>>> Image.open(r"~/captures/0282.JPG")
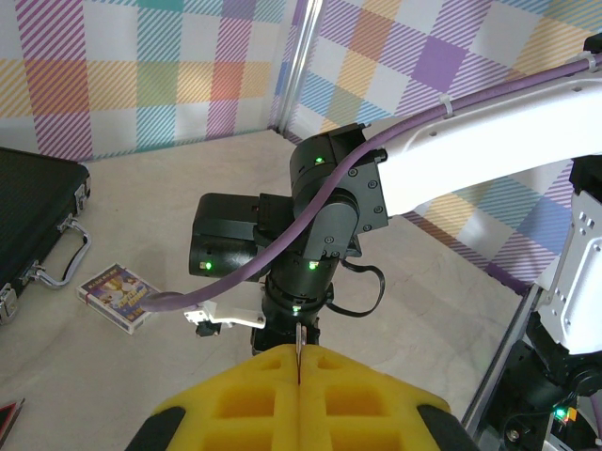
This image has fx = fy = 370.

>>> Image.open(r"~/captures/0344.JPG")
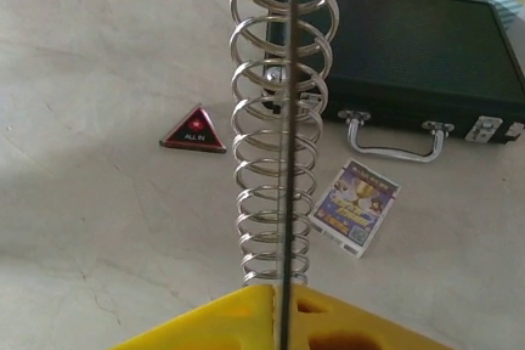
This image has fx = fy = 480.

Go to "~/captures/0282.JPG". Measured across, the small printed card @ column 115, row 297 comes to 62mm.
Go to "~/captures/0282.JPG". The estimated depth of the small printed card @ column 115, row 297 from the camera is 438mm.
